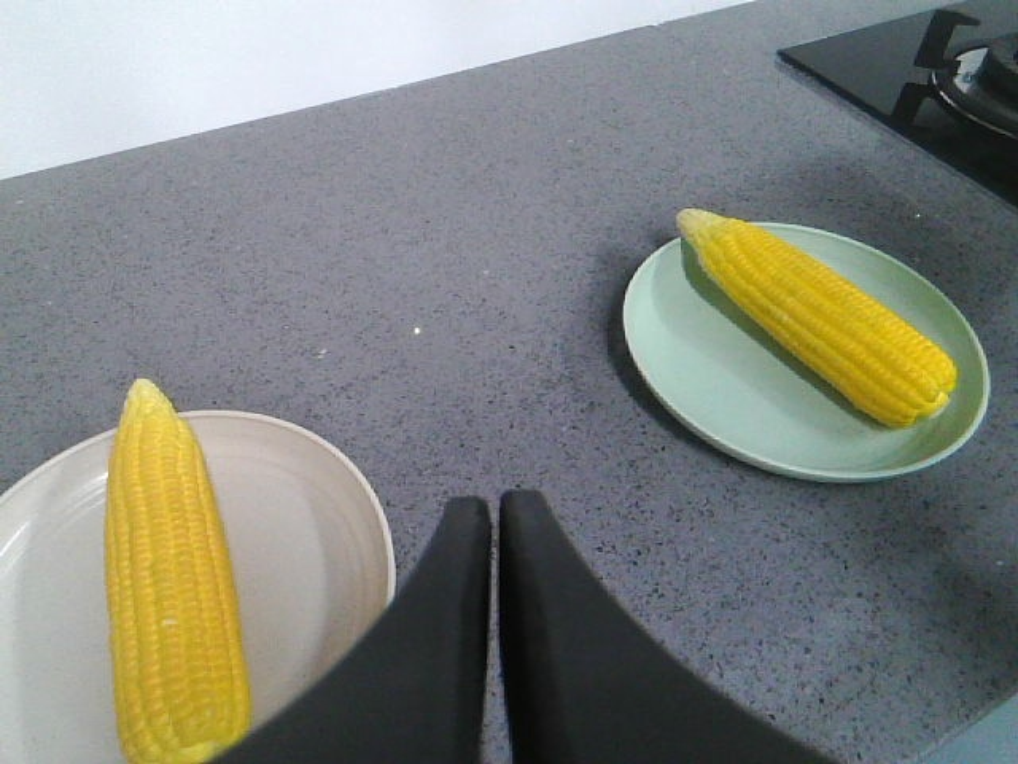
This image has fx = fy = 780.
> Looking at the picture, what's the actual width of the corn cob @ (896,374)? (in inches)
1.9 inches wide.
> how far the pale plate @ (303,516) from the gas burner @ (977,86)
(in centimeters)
That's roughly 65.0 centimeters.
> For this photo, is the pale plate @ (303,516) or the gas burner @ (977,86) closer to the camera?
That's the pale plate.
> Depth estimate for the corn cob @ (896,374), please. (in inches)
It's roughly 15.9 inches from the lens.
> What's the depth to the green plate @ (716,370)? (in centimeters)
The green plate @ (716,370) sits about 44.1 centimeters away.
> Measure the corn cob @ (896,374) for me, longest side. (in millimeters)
close to 185 millimeters
